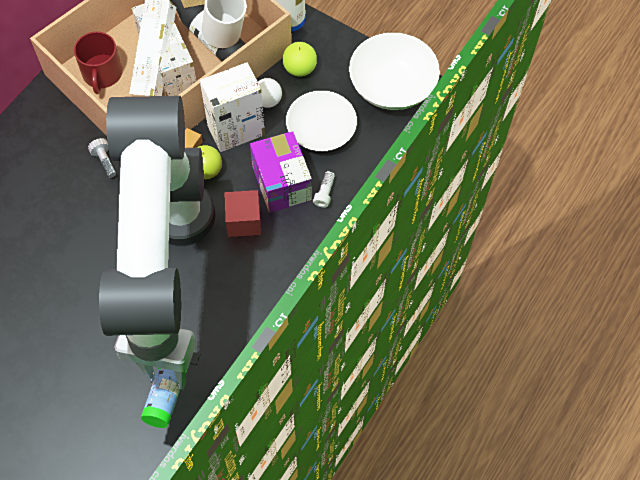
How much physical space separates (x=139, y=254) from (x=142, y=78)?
628mm

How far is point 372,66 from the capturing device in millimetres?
2054

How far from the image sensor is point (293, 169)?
73.37 inches

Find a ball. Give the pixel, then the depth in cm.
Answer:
[270,92], 197.8 cm

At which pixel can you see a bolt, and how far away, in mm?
(101, 151), 1947 mm

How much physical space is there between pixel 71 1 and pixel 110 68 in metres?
0.476

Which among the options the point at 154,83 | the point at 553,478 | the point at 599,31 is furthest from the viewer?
the point at 599,31

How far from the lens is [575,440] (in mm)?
2615

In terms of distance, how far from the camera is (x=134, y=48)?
2080 mm

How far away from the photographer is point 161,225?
1439mm

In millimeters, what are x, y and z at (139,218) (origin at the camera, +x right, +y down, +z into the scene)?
(-252, -30, 1426)

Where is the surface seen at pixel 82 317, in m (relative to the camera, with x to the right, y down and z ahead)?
(-0.426, 0.139, 1.829)

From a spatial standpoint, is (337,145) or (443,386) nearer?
(337,145)

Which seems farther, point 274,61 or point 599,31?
point 599,31

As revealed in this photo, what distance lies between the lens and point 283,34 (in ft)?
6.599

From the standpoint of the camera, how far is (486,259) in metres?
2.834

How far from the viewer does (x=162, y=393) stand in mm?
1621

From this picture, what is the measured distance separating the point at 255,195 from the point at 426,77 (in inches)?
17.32

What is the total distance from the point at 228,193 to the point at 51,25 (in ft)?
1.593
